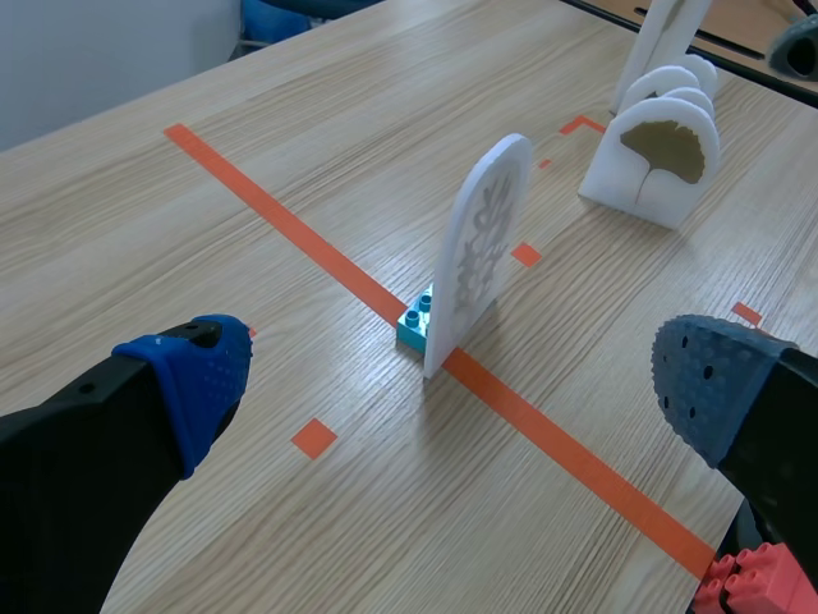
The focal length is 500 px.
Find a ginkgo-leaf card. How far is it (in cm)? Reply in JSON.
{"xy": [658, 146], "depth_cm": 39.0}
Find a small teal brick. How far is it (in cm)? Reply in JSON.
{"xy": [416, 324], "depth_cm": 33.5}
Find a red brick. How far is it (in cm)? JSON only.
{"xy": [754, 582], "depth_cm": 23.5}
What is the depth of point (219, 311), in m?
0.35
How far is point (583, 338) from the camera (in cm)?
35.9
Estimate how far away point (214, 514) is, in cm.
27.7
